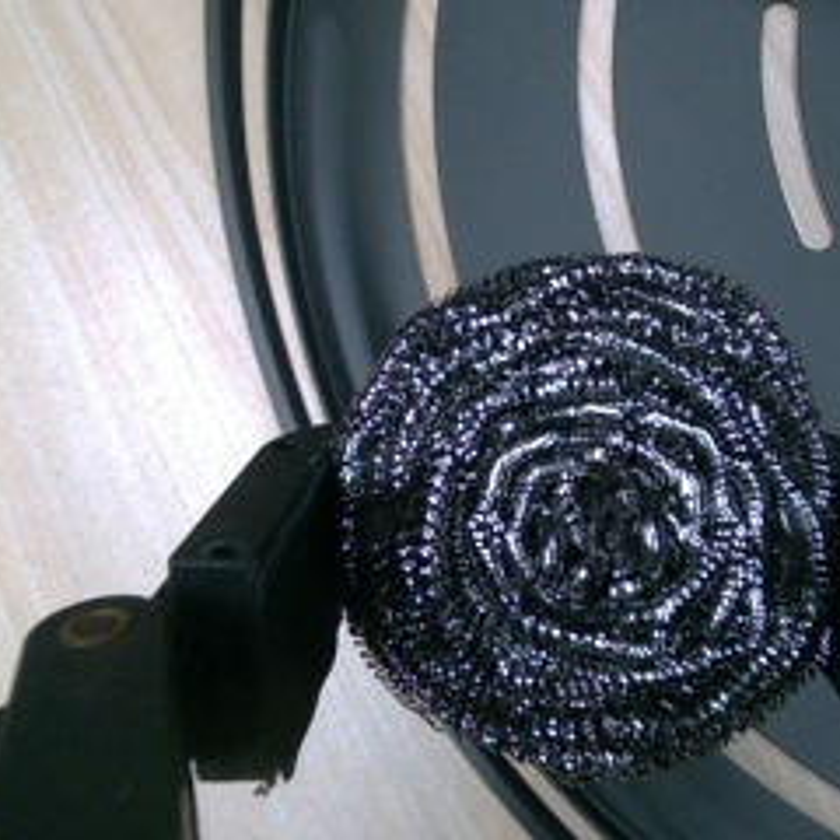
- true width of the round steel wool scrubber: 4 centimetres
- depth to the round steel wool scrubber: 6 centimetres
